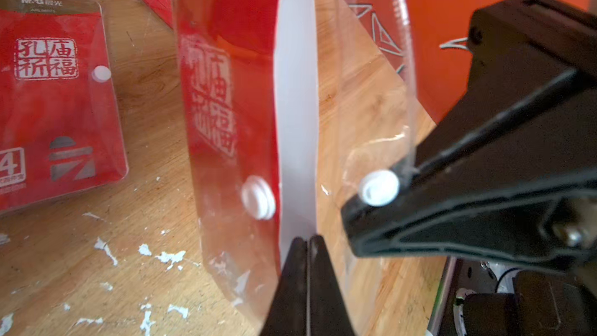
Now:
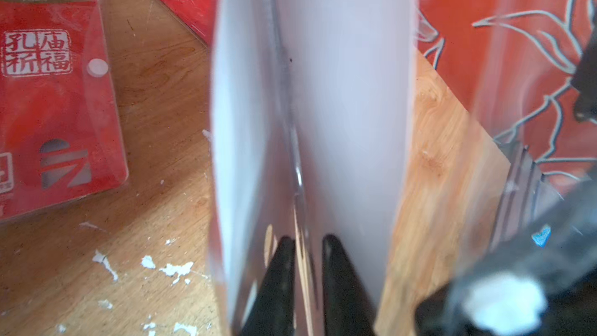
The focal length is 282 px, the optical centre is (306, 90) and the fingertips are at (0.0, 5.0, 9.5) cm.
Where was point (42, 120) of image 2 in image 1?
[51, 119]
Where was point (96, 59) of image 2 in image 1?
[100, 66]
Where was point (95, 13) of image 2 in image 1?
[99, 24]
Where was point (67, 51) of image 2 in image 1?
[74, 58]
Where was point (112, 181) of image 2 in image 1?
[114, 175]
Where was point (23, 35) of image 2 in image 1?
[34, 43]
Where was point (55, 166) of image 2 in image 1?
[63, 161]
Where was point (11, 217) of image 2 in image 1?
[22, 205]
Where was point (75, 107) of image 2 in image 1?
[81, 109]
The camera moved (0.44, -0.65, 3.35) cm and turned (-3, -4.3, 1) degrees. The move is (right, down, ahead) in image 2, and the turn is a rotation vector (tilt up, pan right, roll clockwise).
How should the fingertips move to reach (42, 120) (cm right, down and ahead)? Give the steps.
Same point in image 1: (51, 119)
Lens distortion: small
Without the rotation = (51, 119) rotated by (3, 4.3, -1) degrees = (88, 107)
Parallax in x = 88 - 42 = 46 px
Pixels from centre = 88 - 306 = -218 px
Depth = (focal length * move right - pixels from centre * move ahead) / parallax = (282 * 0.44 - (-218) * 3.35) / 46 = (124.08 - (-730.3)) / 46 = 854.38 / 46 = 18.6 cm
Right of the camera = (x - centre x) * depth / focal length = (42 - 306) * 18.6 / 282 = -17.4 cm
Down from the camera = (y - centre y) * depth / focal length = (120 - 90) * 18.6 / 282 = 2.0 cm
Offset = (right, down, depth) - fingertips = (-17.4, 2.0, 18.6) - (0.0, 5.0, 9.5) = (-17.4, -3.0, 9.1) cm
Between the fingers? no
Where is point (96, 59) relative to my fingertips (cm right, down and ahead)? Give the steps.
Same point in image 1: (100, 66)
Lens distortion: small
Without the rotation = (100, 66) rotated by (3, 4.3, -1) degrees = (129, 56)
Parallax in x = 129 - 96 = 33 px
Pixels from centre = 129 - 306 = -177 px
Depth = (focal length * move right - pixels from centre * move ahead) / parallax = (282 * 0.44 - (-177) * 3.35) / 33 = (124.08 - (-592.95)) / 33 = 717.03 / 33 = 21.7 cm
Right of the camera ≈ -16.2 cm
Down from the camera ≈ -2.2 cm
Offset = (right, down, depth) - fingertips = (-16.2, -2.2, 21.7) - (0.0, 5.0, 9.5) = (-16.2, -7.2, 12.2) cm
Between the fingers? no
